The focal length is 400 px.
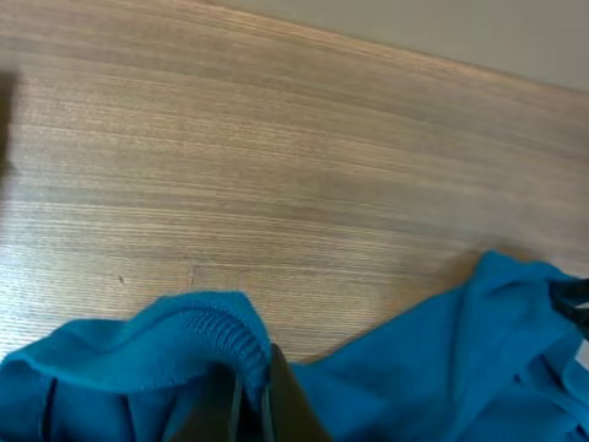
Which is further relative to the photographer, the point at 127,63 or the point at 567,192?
the point at 567,192

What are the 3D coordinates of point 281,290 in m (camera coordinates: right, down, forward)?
(-0.012, 0.058, 0.332)

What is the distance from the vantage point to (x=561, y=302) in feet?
1.195

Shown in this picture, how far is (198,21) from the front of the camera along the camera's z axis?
1.308 ft

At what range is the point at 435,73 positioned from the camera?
0.481m

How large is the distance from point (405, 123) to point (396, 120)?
1.0 cm

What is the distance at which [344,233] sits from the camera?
14.56 inches

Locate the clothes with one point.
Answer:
(157, 356)

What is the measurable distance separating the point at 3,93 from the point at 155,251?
0.187m

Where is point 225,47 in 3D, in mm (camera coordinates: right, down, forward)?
(-71, -176, 399)

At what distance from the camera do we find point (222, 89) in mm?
381

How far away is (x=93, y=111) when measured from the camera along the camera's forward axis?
0.331m

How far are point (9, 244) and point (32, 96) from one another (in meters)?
0.132

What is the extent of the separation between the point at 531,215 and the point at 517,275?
0.340ft

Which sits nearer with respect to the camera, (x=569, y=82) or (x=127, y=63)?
(x=127, y=63)

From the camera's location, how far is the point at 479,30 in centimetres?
45.5

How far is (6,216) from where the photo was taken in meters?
0.281

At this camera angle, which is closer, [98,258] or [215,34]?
[98,258]
